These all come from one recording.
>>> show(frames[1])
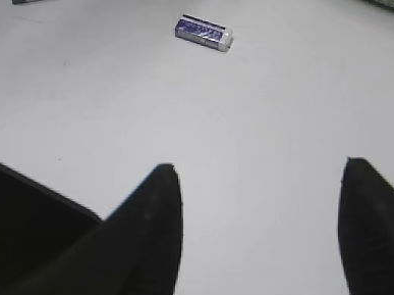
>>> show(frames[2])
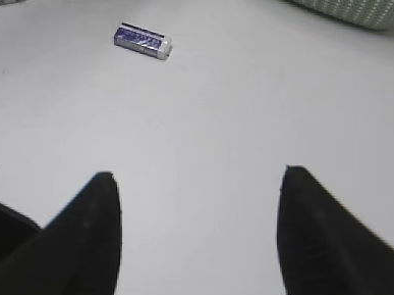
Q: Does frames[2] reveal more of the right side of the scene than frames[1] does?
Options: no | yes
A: yes
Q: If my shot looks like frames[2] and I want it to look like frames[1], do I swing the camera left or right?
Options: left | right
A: left
